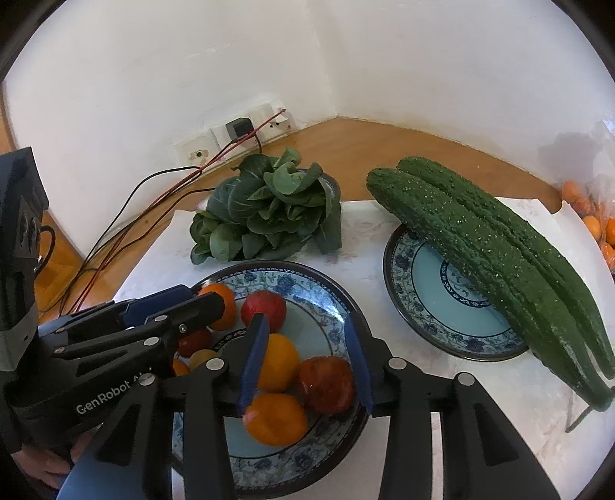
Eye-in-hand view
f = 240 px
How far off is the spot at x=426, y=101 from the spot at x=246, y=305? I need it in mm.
About 460 mm
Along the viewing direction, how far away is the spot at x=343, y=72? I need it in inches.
About 17.4 in
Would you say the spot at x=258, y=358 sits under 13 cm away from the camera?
Yes
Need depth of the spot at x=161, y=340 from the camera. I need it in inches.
About 3.0 in
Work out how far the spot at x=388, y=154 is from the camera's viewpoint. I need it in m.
About 0.339 m
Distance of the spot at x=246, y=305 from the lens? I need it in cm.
About 15.1 cm
